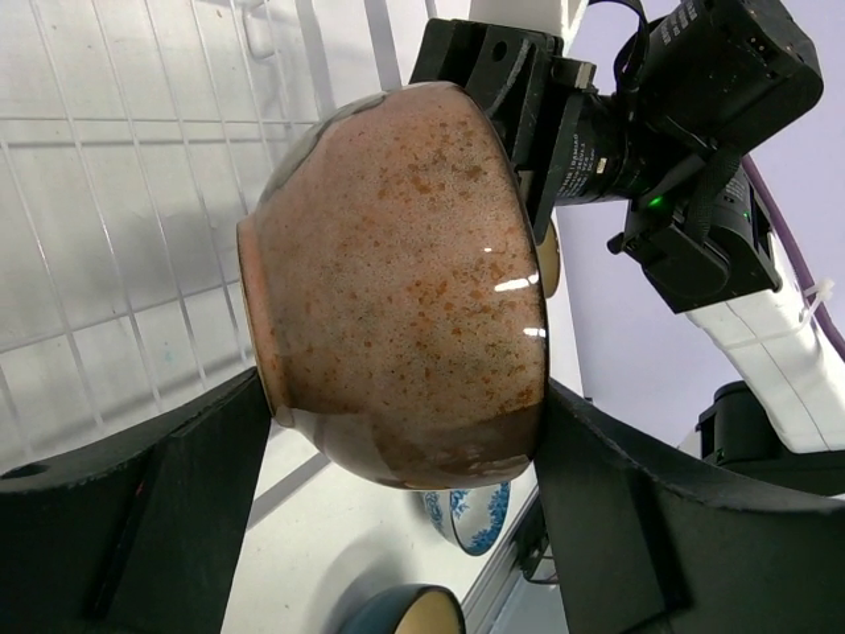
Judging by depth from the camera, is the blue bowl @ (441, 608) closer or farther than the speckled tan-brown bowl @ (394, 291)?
farther

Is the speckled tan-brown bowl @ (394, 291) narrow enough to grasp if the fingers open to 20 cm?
yes

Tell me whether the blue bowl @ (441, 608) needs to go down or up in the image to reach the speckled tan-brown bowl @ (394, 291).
up

